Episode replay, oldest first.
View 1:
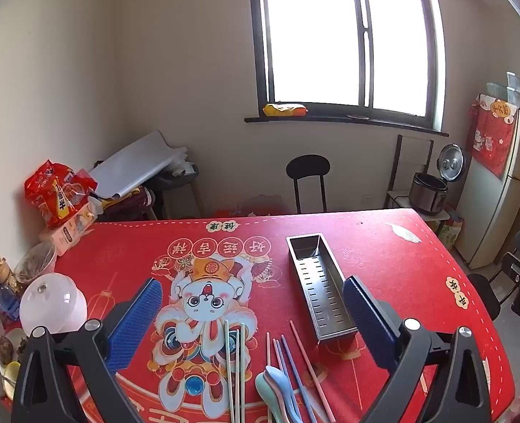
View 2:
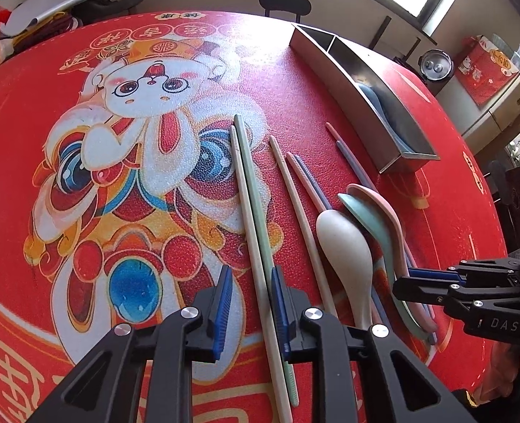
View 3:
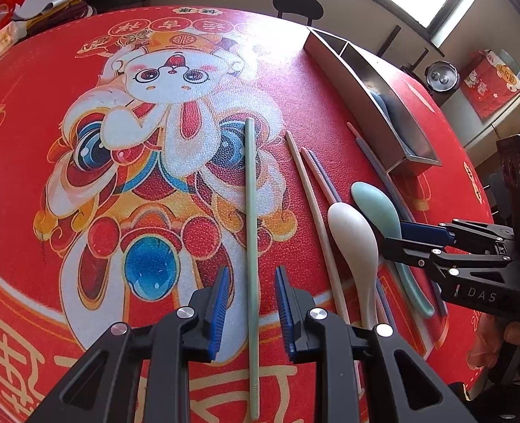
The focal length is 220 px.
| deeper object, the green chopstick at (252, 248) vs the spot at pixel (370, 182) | the spot at pixel (370, 182) |
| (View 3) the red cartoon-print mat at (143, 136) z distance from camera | 151 millimeters |
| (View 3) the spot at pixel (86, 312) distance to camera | 93 millimeters |
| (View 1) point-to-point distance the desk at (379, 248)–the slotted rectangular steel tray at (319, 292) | 240 millimeters |
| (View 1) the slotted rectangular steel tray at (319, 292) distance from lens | 456 millimeters |
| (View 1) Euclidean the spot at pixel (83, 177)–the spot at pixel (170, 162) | 506 millimeters |
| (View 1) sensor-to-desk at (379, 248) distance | 558 millimeters |
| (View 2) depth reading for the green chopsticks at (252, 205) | 151 millimeters |
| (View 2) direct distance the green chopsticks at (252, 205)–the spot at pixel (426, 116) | 459 millimeters |
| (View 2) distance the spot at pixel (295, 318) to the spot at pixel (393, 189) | 187 millimeters |
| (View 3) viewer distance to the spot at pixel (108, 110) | 151 millimeters |
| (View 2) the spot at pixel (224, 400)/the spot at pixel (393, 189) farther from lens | the spot at pixel (393, 189) |
